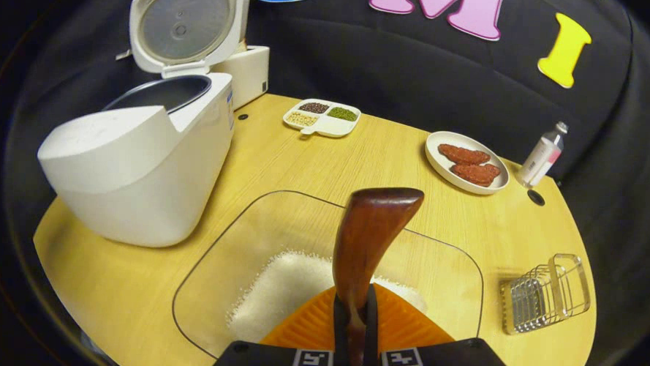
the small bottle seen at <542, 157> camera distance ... 33.9 cm
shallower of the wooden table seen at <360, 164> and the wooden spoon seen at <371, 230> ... The wooden spoon
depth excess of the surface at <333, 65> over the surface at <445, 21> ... 19.6 cm
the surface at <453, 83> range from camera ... 50.8 cm
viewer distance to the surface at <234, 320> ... 18.9 cm
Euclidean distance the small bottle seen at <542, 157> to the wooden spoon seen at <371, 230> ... 51.8 cm
